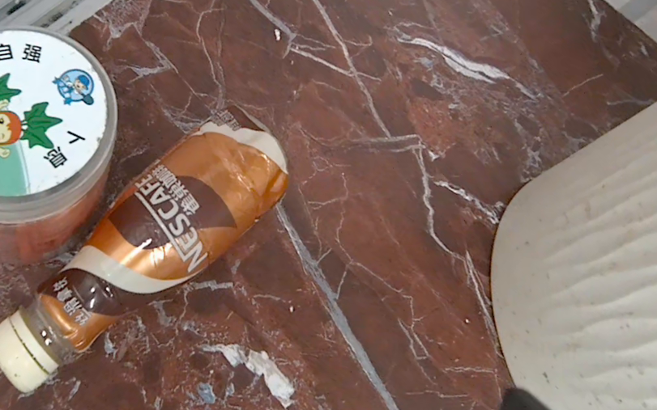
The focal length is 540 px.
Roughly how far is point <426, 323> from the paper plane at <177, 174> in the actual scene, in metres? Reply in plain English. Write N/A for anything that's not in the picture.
N/A

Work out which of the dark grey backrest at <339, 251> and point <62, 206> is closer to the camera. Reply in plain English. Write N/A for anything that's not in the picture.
N/A

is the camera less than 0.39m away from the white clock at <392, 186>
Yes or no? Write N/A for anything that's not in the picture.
N/A

What's the depth to the tabletop at <373, 35>, in metres? Reply in plain English. Write N/A for anything that's not in the picture.
Its depth is about 0.427m.

Where in the image do you see the brown coffee bottle, and how far from the camera (in metres)? Write N/A for anything that's not in the picture.
<179, 221>, 0.258m

